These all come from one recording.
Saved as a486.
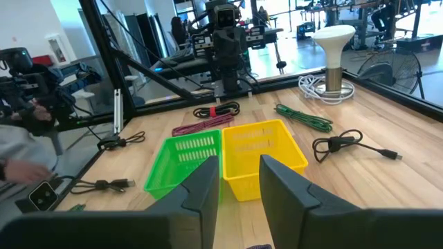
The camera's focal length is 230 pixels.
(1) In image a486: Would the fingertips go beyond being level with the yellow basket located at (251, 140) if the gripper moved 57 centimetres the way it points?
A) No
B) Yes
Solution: B
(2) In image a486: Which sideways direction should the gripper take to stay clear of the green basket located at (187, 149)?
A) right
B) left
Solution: A
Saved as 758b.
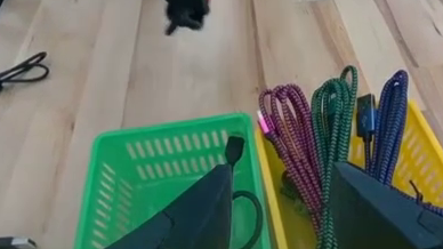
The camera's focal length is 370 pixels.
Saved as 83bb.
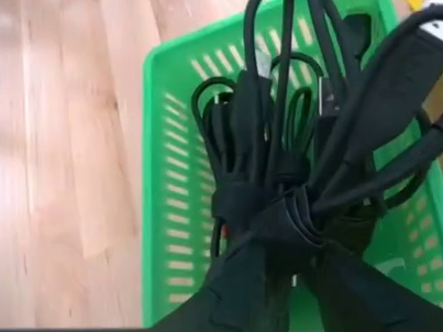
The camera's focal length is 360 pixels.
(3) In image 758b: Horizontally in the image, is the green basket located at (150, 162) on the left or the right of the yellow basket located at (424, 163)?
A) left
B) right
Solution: A
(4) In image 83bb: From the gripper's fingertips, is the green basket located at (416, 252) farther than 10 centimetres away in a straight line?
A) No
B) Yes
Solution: A
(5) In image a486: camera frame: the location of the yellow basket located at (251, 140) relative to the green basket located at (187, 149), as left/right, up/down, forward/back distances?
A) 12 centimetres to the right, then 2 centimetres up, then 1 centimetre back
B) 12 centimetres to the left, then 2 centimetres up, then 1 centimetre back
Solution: A
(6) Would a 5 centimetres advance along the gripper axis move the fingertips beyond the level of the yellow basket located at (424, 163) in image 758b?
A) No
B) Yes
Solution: A
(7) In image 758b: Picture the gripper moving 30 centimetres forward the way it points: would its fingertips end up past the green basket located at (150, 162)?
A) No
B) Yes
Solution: B
